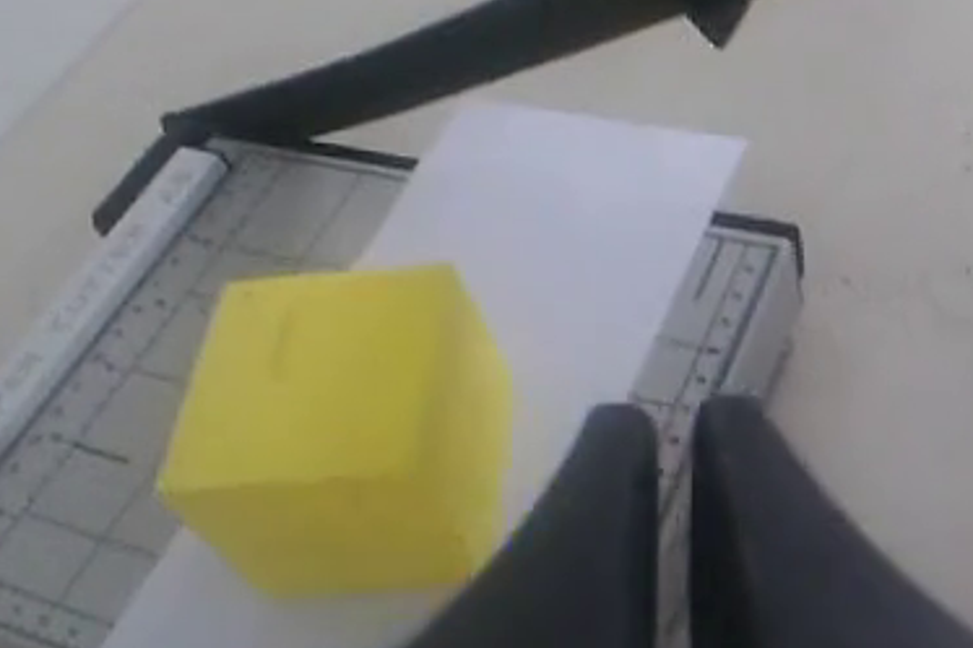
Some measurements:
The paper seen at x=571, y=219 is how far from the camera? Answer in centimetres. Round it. About 40 centimetres from the camera.
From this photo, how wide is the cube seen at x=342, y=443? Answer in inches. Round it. Roughly 3 inches.
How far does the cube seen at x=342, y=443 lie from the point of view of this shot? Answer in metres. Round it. Looks like 0.29 metres.
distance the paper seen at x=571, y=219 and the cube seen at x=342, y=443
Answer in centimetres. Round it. It's about 13 centimetres.
